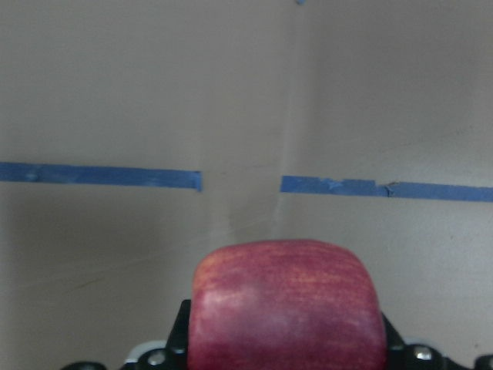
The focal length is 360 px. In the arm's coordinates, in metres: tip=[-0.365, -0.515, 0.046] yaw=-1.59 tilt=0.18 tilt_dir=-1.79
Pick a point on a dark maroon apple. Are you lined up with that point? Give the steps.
Dark maroon apple: at (280, 304)
Going straight down, the gripper lands at: (276, 314)
Error right in the picture ~ -0.002 m
Error up in the picture ~ 0.014 m
Picture right, in the arm's axes = (cos(yaw), sin(yaw)) = (cos(-1.59), sin(-1.59)) = (-0.019, -1.000)
Picture up, in the arm's axes = (-sin(yaw), cos(yaw)) = (1.000, -0.019)
Move = error right * picture right + error up * picture up = -0.002 * (-0.019, -1.000) + 0.014 * (1.000, -0.019) = (0.014, 0.002) m
New position = tip + move = (-0.365, -0.515) + (0.014, 0.002) = (-0.351, -0.513) m
Distance to move = sqrt(0.014**2 + 0.002**2) = 0.014 m
Lined up (within 0.02 m)? 0.014 < 0.02, so yes
